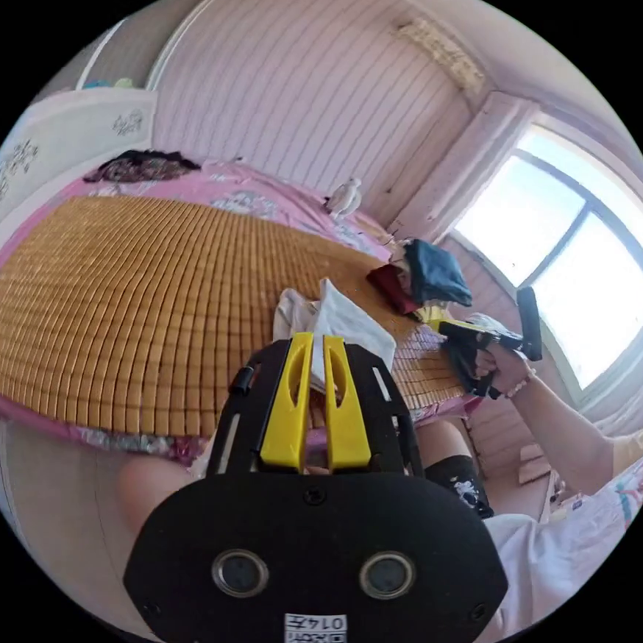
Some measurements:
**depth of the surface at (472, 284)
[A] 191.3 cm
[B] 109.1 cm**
[A] 191.3 cm

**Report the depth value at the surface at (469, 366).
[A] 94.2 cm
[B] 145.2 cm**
[A] 94.2 cm

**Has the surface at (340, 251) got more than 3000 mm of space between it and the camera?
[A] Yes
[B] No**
[B] No

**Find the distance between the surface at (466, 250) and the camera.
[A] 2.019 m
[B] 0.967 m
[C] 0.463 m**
[A] 2.019 m

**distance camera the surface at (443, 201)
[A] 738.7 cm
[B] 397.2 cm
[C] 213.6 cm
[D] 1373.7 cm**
[C] 213.6 cm

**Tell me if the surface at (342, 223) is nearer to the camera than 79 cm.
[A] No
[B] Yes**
[A] No

